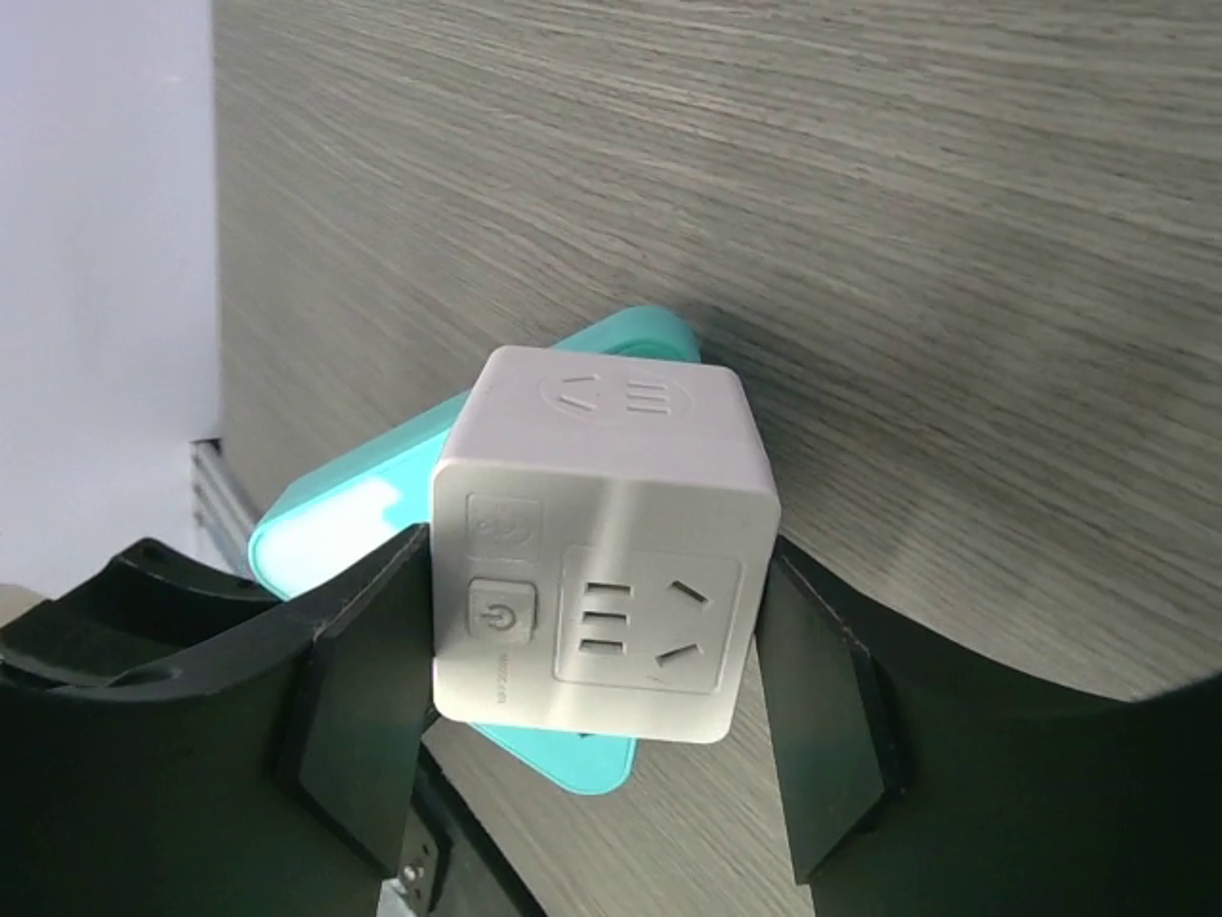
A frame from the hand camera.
**1.6 inches of clearance, enough for the white cube socket?**
no

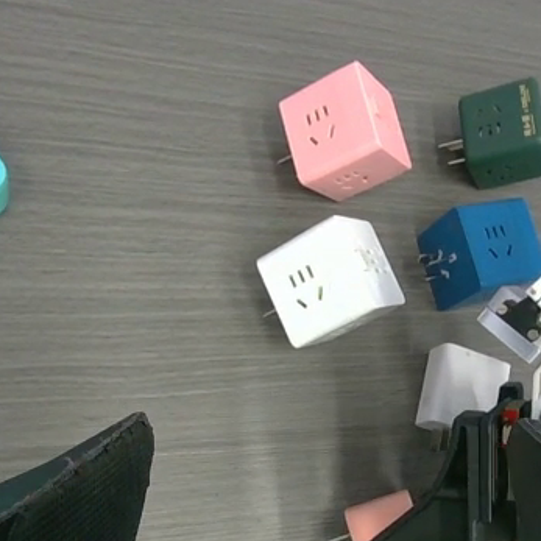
**5 inches of clearance, enough for the pink cube plug at pixel (345, 137)?**
yes

